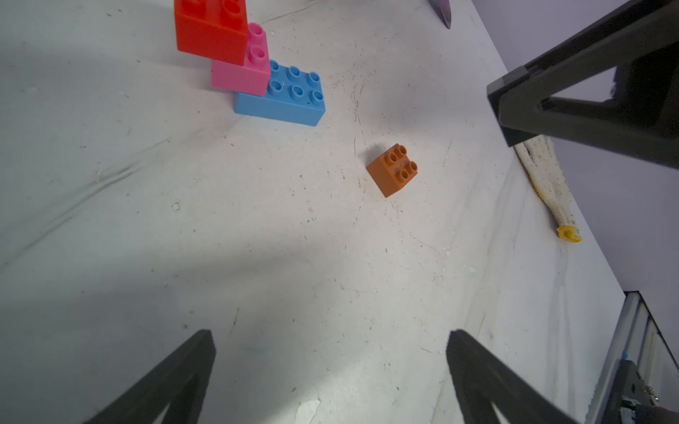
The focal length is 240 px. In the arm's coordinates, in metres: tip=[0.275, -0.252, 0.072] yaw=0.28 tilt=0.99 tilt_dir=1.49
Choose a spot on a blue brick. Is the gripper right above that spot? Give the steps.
Blue brick: at (293, 102)
Where the gripper would land: (289, 338)
Offset right in the image: about -0.017 m
Offset up in the image: about 0.142 m
Image right, in the arm's axes = (cos(yaw), sin(yaw)) = (cos(0.28), sin(0.28)) = (0.961, 0.276)
Image up, in the arm's axes = (-sin(yaw), cos(yaw)) = (-0.276, 0.961)
Move = offset right * image right + offset up * image up = -0.017 * (0.961, 0.276) + 0.142 * (-0.276, 0.961) = (-0.056, 0.132) m
Goal = tip + move = (0.275, -0.252) + (-0.056, 0.132) = (0.219, -0.120) m
Length of the move = sqrt((-0.056)^2 + 0.132^2) = 0.143 m
Lined up (within 0.02 m)? 0.143 >= 0.02, so no
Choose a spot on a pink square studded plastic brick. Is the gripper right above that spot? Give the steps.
Pink square studded plastic brick: at (244, 78)
Where the gripper would land: (289, 338)
Offset right in the image: about -0.050 m
Offset up in the image: about 0.132 m
Image right, in the arm's axes = (cos(yaw), sin(yaw)) = (cos(0.28), sin(0.28)) = (0.961, 0.276)
Image up, in the arm's axes = (-sin(yaw), cos(yaw)) = (-0.276, 0.961)
Move = offset right * image right + offset up * image up = -0.050 * (0.961, 0.276) + 0.132 * (-0.276, 0.961) = (-0.084, 0.113) m
Goal = tip + move = (0.275, -0.252) + (-0.084, 0.113) = (0.191, -0.139) m
Length of the move = sqrt((-0.084)^2 + 0.113^2) = 0.141 m
Lined up (within 0.02 m)? 0.141 >= 0.02, so no
